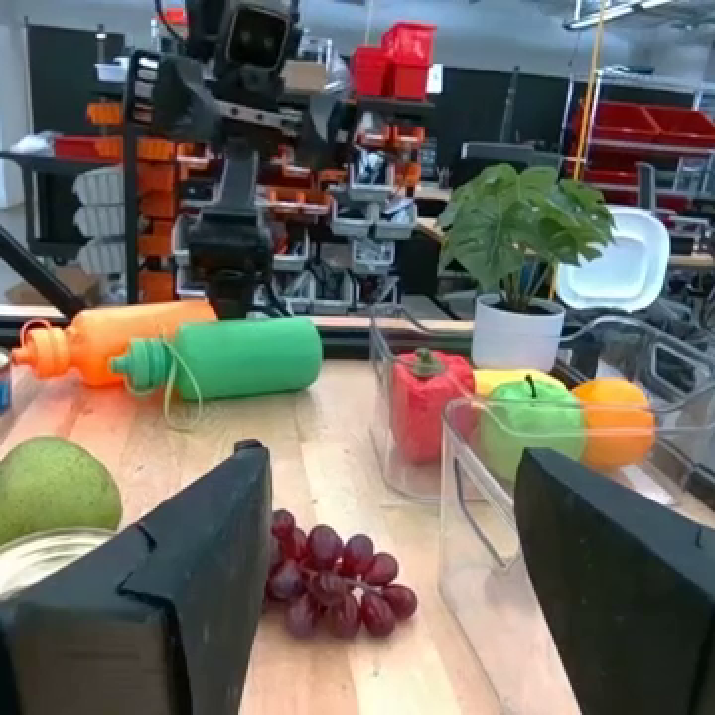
Pulling a blind down over this picture from the top, which disappears first: the green pear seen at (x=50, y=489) or the pepper seen at (x=433, y=380)?
the pepper
Scanning the image like a line of English text, which would you come to first, the green pear or the green apple?
the green pear
Going straight to the pepper seen at (x=433, y=380) from the green pear, does the wrist move toward the image's left or right side?
right
If this image were rotated 180 degrees, which side of the gripper would the green apple be on, right or left?
left
